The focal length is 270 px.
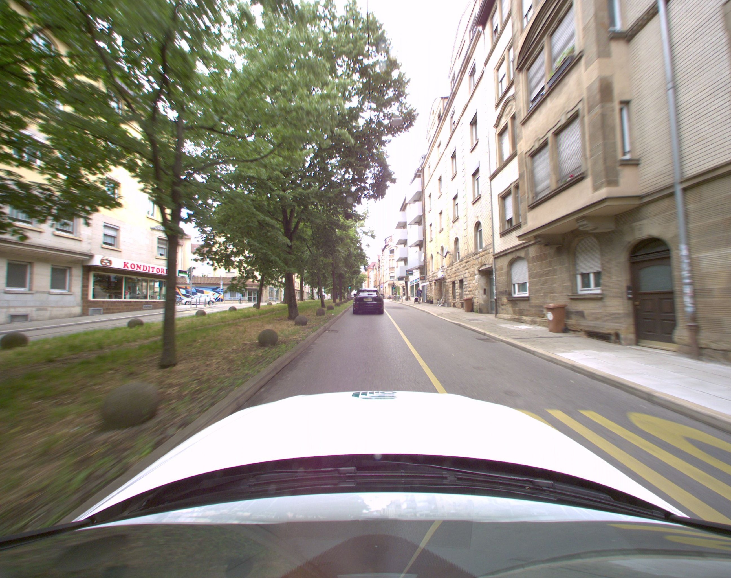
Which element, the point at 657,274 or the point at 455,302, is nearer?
the point at 657,274

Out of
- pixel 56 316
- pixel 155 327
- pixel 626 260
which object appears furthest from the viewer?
pixel 56 316

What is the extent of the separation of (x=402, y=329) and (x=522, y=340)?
414 centimetres

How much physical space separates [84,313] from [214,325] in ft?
44.5

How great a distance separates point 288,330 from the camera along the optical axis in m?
9.11

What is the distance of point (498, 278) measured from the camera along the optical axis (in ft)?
45.3

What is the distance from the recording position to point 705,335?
5.25 meters

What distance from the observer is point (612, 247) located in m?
7.31

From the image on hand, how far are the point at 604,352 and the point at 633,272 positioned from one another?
2477 mm

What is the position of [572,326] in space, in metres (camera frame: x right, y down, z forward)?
(6.43, 1.22, 8.69)

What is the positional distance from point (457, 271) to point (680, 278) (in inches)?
584

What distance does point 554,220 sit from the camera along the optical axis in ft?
26.9

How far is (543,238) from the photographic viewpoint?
30.1ft

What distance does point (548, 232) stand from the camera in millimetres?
9118

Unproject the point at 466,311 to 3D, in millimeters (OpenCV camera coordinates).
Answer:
(6151, 1529, 17537)

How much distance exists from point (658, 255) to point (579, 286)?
2.56 m

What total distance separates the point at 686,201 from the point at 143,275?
29.8 m

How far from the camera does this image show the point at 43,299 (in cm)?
1544

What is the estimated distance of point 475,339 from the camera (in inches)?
341

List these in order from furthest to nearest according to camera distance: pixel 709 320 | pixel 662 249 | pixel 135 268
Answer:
1. pixel 135 268
2. pixel 662 249
3. pixel 709 320

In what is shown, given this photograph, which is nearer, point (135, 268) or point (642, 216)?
point (642, 216)

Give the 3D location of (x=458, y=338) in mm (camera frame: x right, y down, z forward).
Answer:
(2859, 1624, 8841)

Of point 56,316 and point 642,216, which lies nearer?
point 642,216
